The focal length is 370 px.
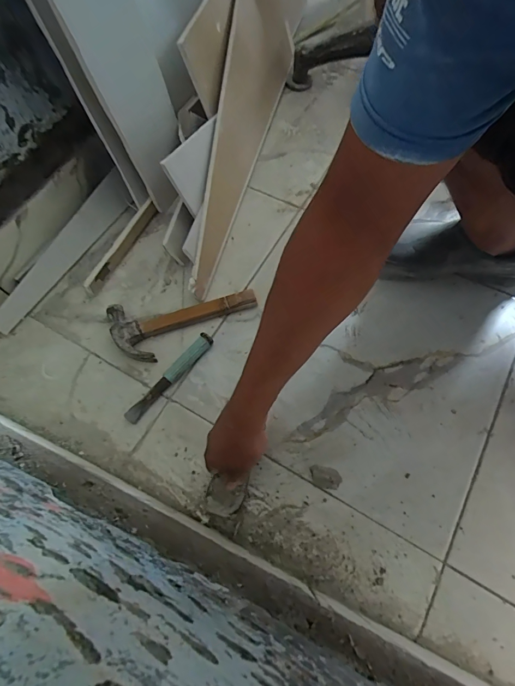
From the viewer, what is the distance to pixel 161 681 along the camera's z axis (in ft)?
0.399

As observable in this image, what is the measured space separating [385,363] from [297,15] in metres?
0.881

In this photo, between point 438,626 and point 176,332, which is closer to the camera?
point 438,626

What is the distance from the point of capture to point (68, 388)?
54.9 cm

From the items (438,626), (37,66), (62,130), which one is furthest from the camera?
(62,130)

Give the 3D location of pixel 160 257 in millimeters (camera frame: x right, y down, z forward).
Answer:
(-165, -145, 633)

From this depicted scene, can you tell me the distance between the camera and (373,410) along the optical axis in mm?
518

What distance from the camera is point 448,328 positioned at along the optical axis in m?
0.561

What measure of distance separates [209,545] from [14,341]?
448 millimetres

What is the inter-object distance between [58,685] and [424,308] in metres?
0.583

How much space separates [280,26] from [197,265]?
55.1cm

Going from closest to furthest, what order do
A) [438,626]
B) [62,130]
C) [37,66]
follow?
[438,626] → [37,66] → [62,130]

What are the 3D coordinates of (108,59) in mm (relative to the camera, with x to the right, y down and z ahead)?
(-313, -595, 781)

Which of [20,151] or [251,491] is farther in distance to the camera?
[20,151]

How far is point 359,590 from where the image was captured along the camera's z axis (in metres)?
0.434

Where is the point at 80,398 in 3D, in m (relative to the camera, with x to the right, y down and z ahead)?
(-0.256, 0.080, 0.540)

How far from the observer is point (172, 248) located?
1.915 feet

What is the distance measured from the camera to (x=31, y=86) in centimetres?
51.3

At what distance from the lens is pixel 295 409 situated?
520 mm

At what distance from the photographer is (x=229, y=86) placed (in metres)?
0.595

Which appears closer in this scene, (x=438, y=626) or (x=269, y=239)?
(x=438, y=626)

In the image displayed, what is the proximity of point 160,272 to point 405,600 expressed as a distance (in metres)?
0.566

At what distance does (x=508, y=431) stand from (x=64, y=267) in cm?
71.5
